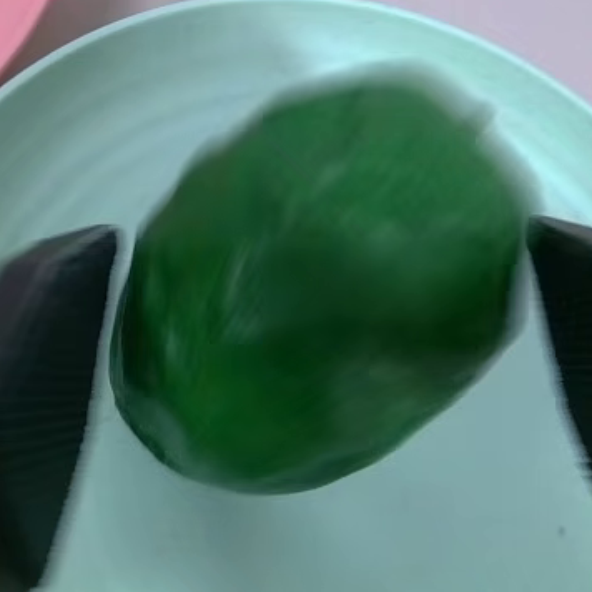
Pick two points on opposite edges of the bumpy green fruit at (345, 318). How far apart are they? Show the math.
Physical size ≈ 5.0 cm
Edge pixels: (216, 144), (424, 424)
Apparent size = √((424 − 216)² + (424 − 144)²) = 349 px
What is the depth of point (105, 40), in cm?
14.5
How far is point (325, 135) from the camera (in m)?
0.089
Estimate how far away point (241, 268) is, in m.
0.081
